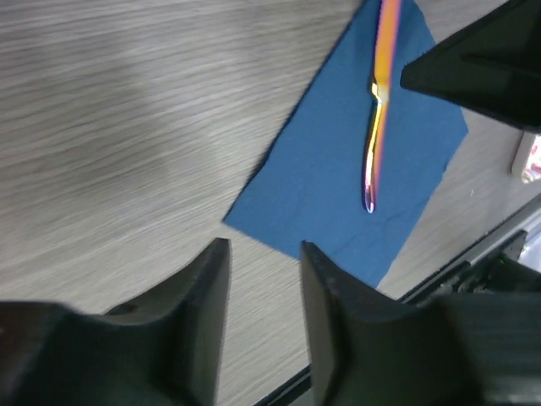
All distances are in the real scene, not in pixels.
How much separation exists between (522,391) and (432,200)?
1.179ft

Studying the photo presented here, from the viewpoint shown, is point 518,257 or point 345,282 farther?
point 518,257

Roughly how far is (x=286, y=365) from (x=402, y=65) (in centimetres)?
28.4

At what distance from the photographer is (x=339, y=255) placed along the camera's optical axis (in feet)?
0.972

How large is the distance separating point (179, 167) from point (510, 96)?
173mm

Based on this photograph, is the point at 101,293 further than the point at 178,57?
Yes

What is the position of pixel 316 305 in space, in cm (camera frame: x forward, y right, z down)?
(9.7, 1.3, 3.0)

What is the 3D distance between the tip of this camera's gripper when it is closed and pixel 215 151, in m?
0.072

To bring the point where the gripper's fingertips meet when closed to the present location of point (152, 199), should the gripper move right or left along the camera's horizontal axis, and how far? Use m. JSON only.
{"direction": "left", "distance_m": 0.062}

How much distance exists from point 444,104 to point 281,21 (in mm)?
188

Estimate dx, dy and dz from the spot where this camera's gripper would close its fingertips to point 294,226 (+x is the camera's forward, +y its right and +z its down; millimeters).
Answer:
(101, 21, -2)

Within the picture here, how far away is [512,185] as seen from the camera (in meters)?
0.467

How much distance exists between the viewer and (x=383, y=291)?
37.0 centimetres

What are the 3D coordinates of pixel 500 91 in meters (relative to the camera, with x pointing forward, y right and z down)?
(0.162, 0.113, -0.056)

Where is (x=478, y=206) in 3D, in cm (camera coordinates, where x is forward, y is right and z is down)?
(42.7, 26.8, 0.3)

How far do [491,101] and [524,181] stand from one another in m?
0.358

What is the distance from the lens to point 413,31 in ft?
0.793

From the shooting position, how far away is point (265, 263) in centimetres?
25.1

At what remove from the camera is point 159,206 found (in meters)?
0.186

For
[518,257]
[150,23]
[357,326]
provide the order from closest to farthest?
[357,326] → [150,23] → [518,257]

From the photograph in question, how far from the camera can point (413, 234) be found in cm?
35.9

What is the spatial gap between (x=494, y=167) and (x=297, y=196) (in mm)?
314

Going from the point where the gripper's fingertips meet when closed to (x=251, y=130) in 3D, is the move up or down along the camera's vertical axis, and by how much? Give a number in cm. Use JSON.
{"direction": "up", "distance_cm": 6.3}

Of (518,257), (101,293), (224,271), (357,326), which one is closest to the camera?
(357,326)

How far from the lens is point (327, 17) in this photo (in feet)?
0.655

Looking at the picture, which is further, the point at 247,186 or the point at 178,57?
the point at 247,186

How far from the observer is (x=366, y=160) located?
10.34 inches
